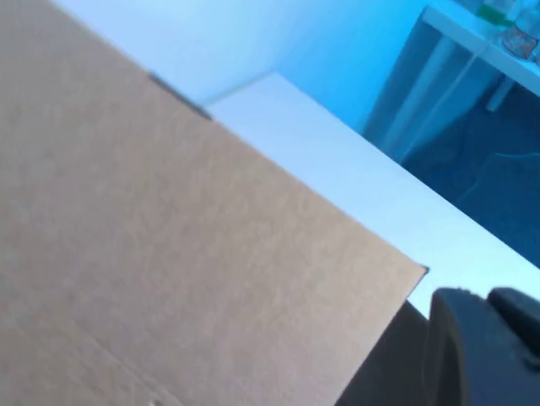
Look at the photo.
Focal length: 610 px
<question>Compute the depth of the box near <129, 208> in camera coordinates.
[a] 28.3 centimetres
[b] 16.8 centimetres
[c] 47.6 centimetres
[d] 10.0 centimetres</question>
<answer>[a] 28.3 centimetres</answer>
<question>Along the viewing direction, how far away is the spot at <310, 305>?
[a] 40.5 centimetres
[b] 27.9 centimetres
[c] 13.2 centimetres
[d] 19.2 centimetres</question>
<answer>[b] 27.9 centimetres</answer>
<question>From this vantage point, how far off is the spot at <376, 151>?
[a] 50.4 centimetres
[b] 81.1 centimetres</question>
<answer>[b] 81.1 centimetres</answer>
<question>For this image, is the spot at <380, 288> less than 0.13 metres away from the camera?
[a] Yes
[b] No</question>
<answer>[b] No</answer>
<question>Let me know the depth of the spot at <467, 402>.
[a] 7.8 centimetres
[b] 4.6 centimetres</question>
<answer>[a] 7.8 centimetres</answer>
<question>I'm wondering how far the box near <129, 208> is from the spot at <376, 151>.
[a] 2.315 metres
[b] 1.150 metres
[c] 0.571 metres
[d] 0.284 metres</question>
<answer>[c] 0.571 metres</answer>
